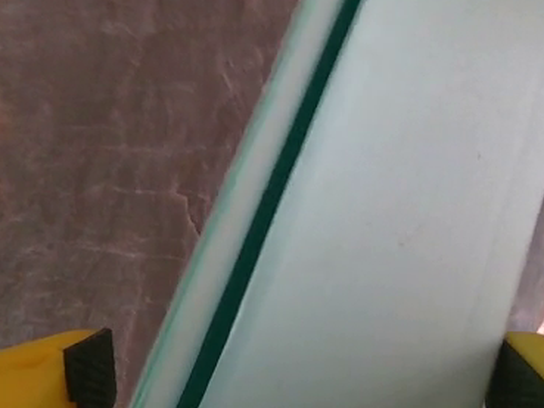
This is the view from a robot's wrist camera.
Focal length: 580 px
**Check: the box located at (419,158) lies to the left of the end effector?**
No

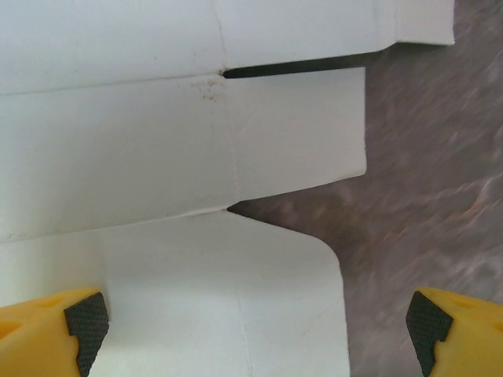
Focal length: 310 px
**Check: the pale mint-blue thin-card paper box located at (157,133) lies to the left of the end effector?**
Yes

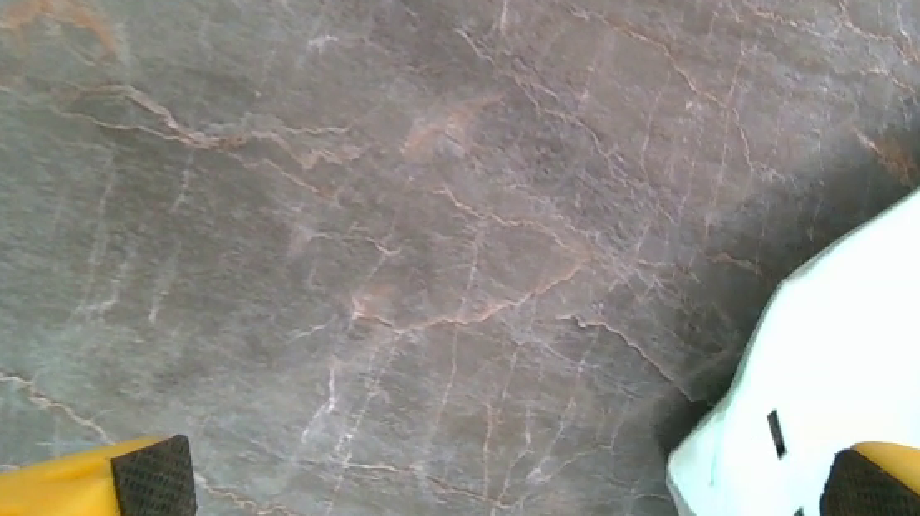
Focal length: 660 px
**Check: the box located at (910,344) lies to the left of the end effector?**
No

